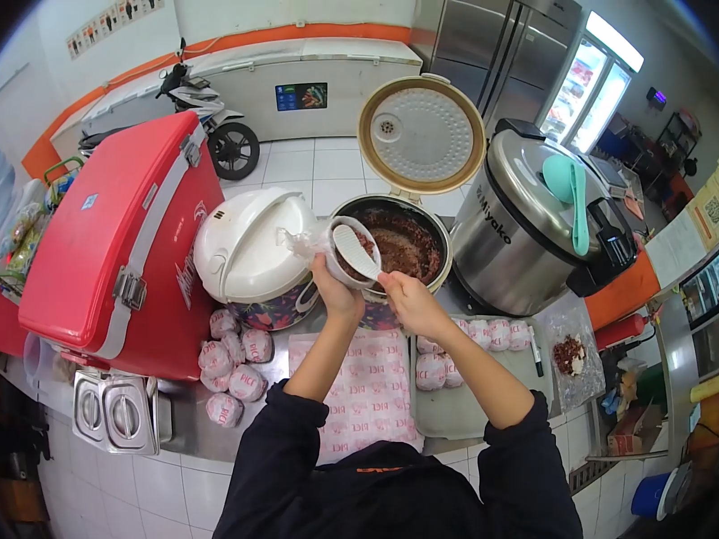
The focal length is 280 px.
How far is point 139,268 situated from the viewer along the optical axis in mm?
306

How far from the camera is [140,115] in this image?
1.618 m

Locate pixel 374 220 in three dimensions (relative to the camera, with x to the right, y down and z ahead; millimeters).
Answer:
(35, -113, 629)

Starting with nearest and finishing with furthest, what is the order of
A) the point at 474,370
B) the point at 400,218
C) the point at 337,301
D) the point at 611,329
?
the point at 474,370
the point at 337,301
the point at 400,218
the point at 611,329

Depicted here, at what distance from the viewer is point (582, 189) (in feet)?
1.135

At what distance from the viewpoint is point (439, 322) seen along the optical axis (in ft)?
1.048

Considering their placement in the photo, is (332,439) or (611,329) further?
(611,329)

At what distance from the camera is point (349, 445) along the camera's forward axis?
0.495 meters

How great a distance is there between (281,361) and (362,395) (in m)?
0.194

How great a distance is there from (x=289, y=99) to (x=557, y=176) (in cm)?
216.5

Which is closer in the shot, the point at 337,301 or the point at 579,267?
the point at 337,301

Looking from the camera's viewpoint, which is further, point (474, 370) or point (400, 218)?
point (400, 218)

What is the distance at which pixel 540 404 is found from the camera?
283 mm

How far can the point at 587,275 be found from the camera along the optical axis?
0.399 metres

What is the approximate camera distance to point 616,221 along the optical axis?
38.0 cm

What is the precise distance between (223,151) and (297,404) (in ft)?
7.149

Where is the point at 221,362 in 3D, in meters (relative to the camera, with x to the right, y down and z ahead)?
(-0.287, 0.190, 0.499)

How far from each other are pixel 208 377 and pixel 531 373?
0.795 meters

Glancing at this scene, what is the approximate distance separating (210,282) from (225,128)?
2100mm

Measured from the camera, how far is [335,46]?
69.22 inches

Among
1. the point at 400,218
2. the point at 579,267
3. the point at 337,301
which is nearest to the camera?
the point at 337,301

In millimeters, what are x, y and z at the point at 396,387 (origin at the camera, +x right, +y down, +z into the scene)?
(83, 259, 567)

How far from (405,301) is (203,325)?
466mm
